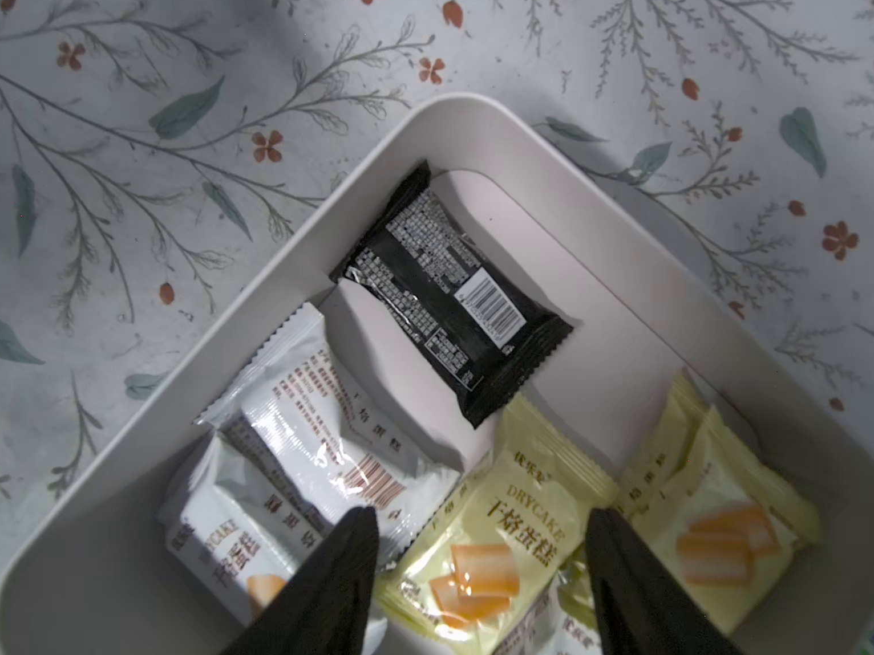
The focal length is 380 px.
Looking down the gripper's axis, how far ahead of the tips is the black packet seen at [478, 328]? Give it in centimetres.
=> 6.5
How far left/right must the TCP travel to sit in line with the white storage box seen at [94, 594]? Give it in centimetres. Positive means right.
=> -11.4
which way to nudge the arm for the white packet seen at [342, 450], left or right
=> left
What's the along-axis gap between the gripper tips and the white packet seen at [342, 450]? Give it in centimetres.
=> 3.5
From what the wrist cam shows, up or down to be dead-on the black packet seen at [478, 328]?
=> up
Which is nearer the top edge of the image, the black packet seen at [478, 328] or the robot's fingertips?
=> the black packet seen at [478, 328]
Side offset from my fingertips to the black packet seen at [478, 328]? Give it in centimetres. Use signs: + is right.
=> -0.4
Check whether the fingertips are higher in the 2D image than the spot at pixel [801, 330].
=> no
